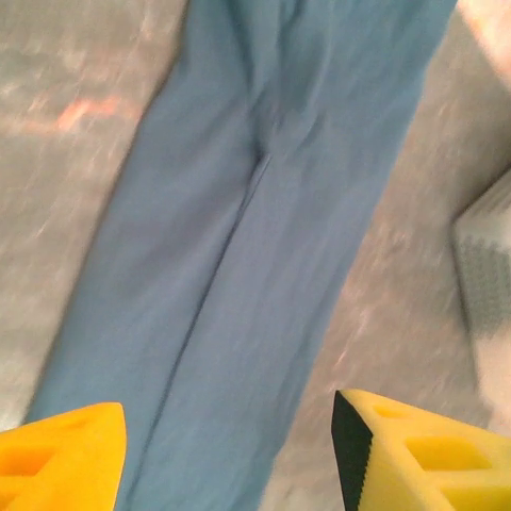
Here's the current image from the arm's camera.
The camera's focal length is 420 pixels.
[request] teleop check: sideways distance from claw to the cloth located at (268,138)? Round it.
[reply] Right 3 cm
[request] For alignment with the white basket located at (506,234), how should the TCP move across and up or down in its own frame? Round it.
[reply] Right 25 cm, down 7 cm
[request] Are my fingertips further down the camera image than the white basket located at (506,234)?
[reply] Yes
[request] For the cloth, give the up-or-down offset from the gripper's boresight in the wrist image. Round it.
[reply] Up 2 cm
